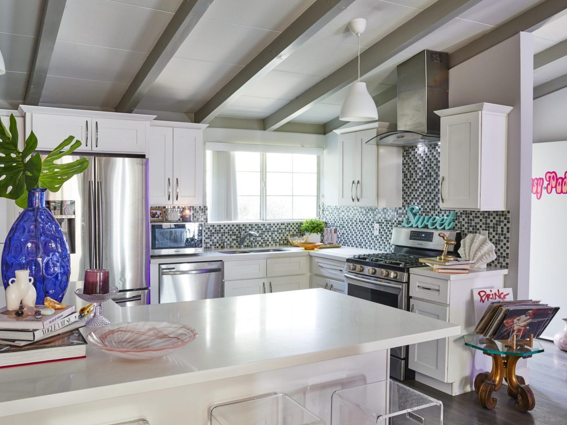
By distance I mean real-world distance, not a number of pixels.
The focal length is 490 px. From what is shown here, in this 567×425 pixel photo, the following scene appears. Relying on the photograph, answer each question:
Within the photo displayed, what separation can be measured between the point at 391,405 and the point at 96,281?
4.26ft

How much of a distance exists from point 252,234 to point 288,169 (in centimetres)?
104

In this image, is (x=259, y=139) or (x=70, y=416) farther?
(x=259, y=139)

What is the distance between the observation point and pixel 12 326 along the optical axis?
142cm

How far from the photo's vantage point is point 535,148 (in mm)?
5326

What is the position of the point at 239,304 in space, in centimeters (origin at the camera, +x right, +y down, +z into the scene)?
(-22, 45, 238)

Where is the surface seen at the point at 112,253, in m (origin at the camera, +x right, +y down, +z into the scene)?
(-1.49, 0.36, 4.18)

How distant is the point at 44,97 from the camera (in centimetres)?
449

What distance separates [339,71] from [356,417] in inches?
137

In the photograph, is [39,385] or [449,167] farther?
[449,167]

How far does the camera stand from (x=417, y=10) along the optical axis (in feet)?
12.1

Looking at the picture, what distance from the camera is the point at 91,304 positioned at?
197 cm

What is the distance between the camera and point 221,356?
158cm

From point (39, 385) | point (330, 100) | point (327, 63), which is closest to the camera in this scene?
point (39, 385)

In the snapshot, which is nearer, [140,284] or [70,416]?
[70,416]

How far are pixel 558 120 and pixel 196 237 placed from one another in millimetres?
4025

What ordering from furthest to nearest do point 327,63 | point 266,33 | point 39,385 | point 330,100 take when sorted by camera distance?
point 330,100 → point 327,63 → point 266,33 → point 39,385

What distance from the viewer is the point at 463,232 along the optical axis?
4.34 metres

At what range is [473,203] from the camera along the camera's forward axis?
3.81m

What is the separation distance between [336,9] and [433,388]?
9.64ft

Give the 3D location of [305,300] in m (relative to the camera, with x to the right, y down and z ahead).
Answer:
(0.11, 0.45, 2.50)

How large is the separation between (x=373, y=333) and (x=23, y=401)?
1.24m

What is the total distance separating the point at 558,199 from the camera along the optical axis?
5123 millimetres
